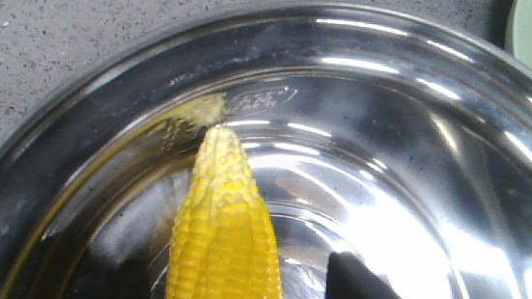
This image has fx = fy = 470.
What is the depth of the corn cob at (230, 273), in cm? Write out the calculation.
True span ≈ 3.9 cm
Edges: (168, 273), (279, 273)
Apparent span = 279 − 168 = 111 px
Distance = focal length × true span / apparent span = 470 × 3.9 / 111 = 16.5 cm
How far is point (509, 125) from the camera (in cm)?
15.7
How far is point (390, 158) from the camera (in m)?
0.20
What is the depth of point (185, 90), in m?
0.14
